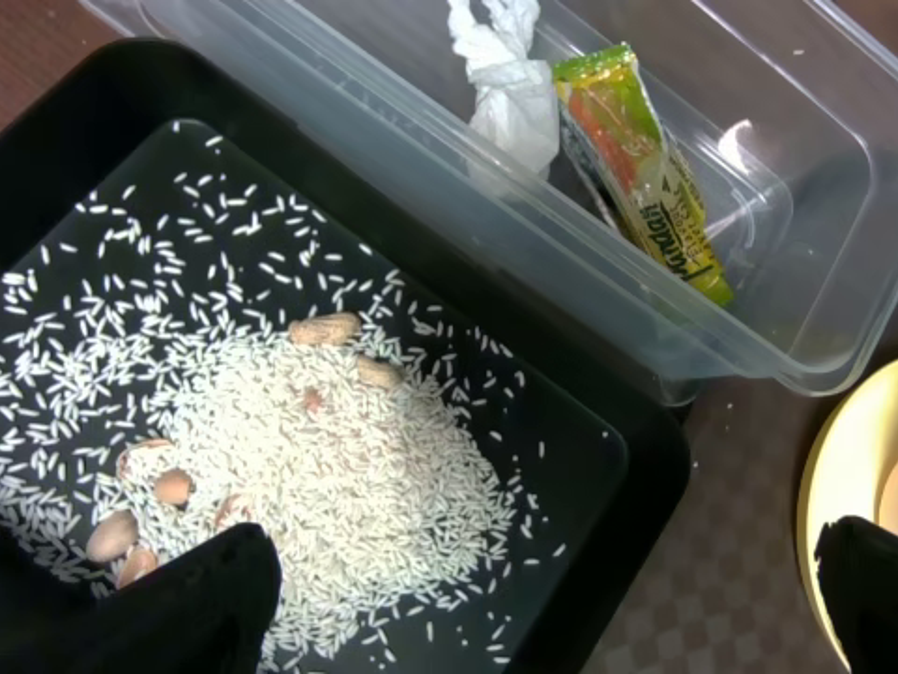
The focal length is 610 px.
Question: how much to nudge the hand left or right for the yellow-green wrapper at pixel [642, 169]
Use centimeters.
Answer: right 4.6 cm

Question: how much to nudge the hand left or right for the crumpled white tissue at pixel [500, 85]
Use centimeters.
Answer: left 1.7 cm

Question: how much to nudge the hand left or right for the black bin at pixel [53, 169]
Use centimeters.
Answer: left 17.8 cm

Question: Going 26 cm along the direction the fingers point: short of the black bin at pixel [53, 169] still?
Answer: no

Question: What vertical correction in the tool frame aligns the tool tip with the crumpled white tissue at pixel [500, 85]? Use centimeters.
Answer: up 5.6 cm

